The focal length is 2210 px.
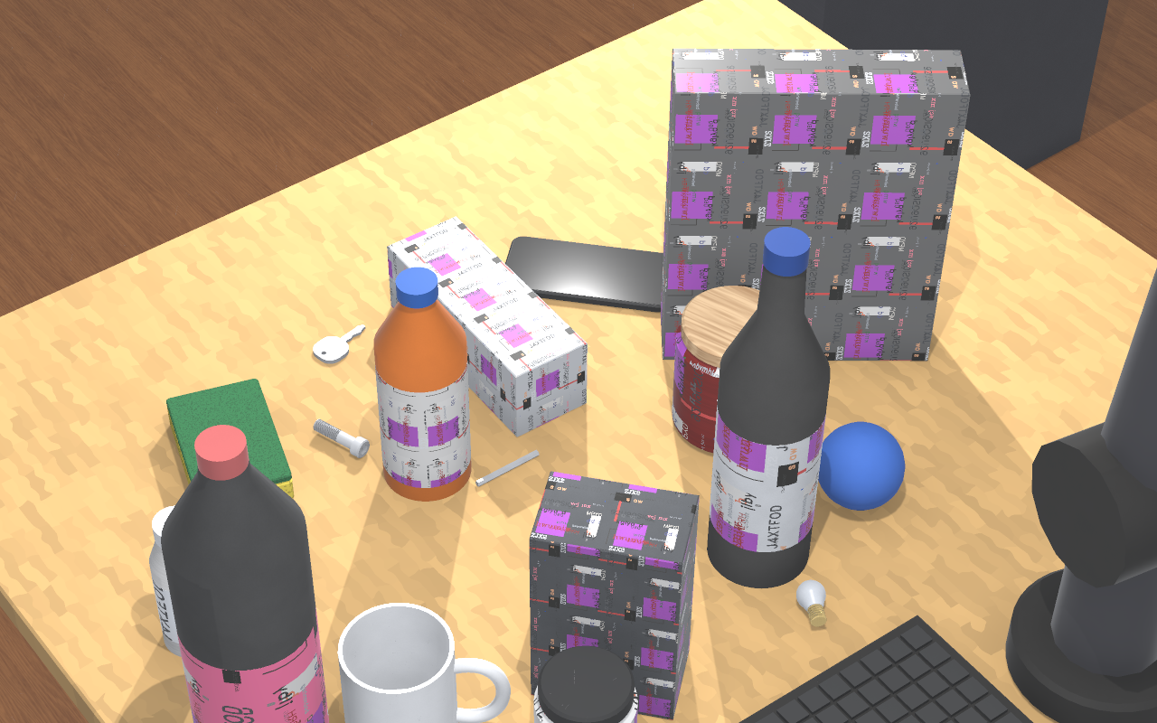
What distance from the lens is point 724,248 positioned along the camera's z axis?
1708 mm

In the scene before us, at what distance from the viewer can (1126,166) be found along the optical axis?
330.1 centimetres

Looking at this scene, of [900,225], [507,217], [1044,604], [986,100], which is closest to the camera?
[1044,604]

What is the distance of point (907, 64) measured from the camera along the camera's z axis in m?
1.63

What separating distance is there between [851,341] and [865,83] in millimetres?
247

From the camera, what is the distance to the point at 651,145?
2.00 m

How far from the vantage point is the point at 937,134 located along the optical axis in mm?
1632

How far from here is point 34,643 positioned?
5.222ft

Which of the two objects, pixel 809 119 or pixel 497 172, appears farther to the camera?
pixel 497 172

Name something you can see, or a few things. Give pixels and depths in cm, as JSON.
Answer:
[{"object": "bottle", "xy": [422, 392], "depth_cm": 159.6}]

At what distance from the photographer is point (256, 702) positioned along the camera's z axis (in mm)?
1384

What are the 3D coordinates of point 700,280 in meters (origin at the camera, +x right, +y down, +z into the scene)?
(0.096, -0.064, 1.731)

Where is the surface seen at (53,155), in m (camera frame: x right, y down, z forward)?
(-0.785, -0.308, 3.300)

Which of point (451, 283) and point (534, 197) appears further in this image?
point (534, 197)

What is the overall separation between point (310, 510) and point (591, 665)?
1.061 ft

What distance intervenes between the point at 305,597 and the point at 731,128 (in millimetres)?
502

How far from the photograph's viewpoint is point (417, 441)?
1631 millimetres

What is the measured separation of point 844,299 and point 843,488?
18.1cm
